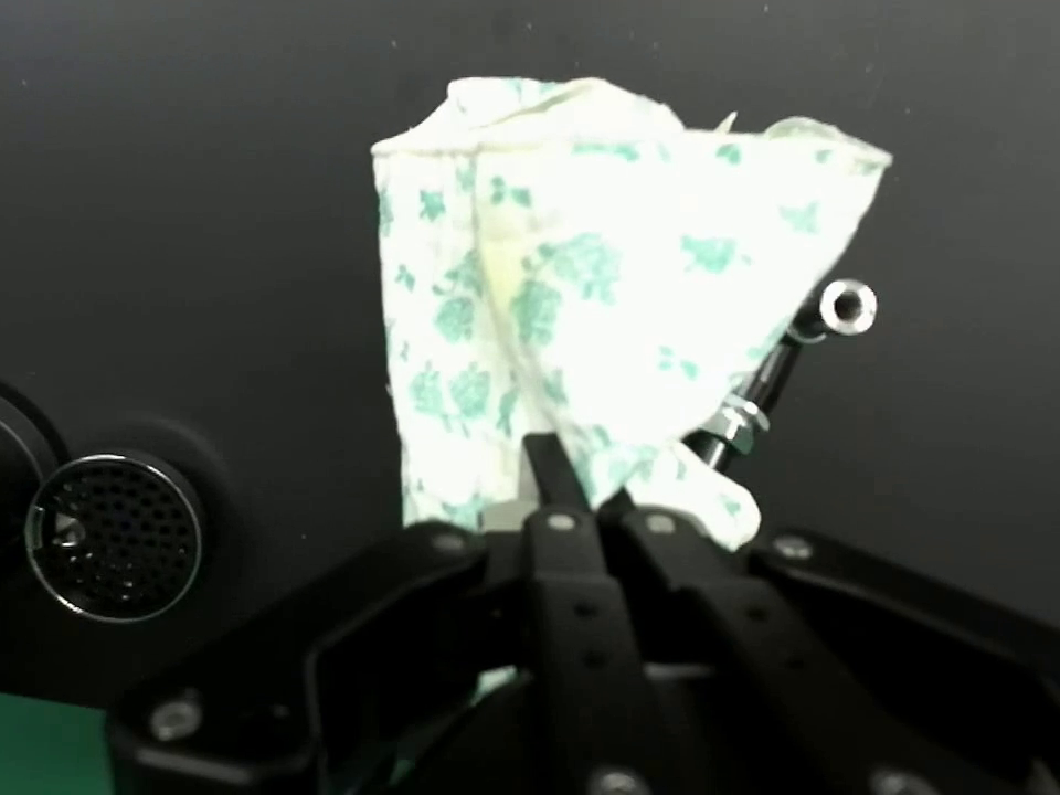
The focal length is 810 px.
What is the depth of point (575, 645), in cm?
9.1
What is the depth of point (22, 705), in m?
0.499
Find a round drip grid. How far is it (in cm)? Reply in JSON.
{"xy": [113, 511], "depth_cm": 40.6}
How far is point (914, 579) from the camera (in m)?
0.114
